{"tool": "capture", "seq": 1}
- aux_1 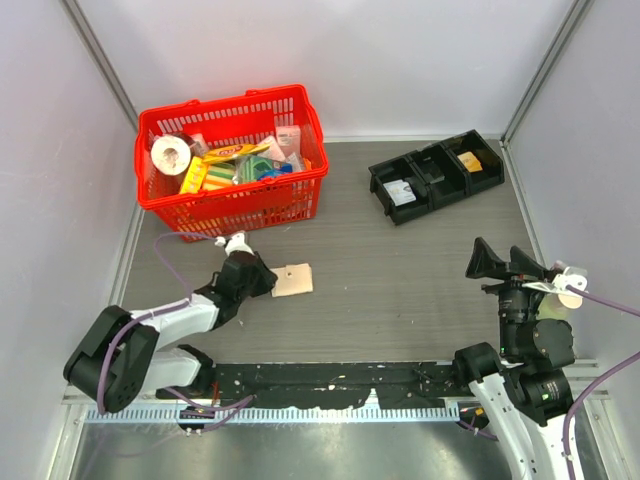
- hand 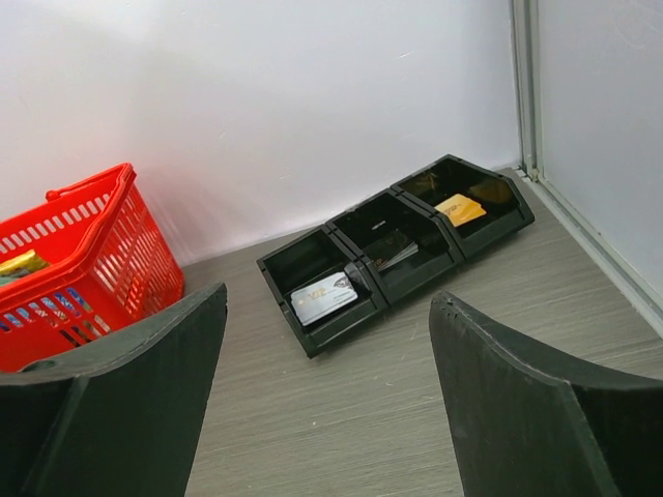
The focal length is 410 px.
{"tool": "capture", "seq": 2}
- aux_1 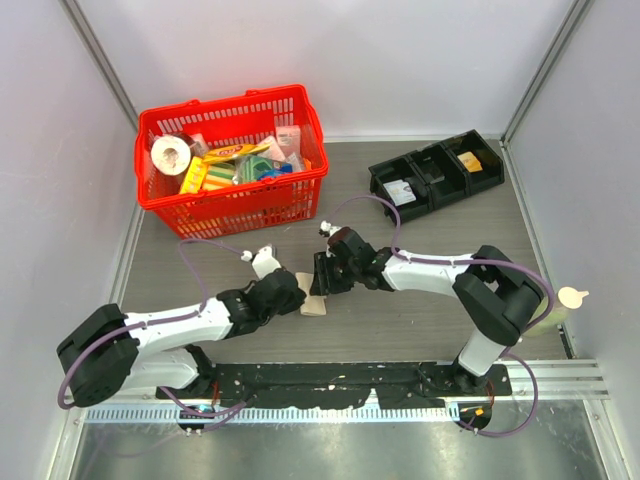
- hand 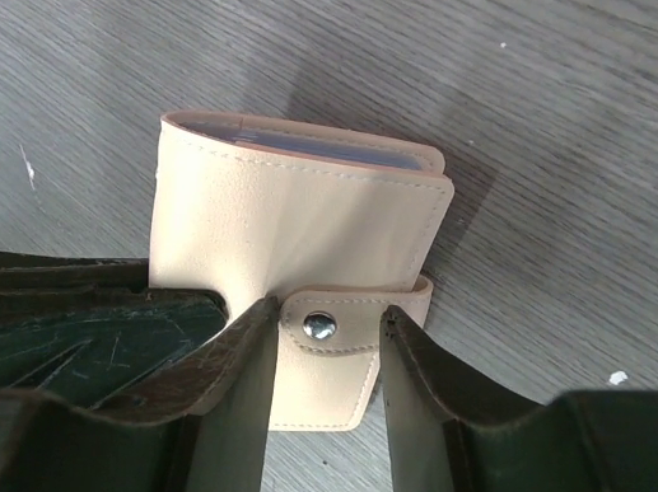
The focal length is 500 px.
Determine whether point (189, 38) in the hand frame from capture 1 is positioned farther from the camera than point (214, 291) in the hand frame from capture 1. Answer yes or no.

Yes

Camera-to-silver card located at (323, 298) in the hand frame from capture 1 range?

0.577 m

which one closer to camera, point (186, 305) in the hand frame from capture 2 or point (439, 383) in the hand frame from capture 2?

Point (439, 383) in the hand frame from capture 2

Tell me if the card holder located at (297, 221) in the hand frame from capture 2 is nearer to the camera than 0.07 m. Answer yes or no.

No

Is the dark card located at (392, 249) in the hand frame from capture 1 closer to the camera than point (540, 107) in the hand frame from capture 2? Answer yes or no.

No

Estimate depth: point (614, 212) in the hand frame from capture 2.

0.124 m

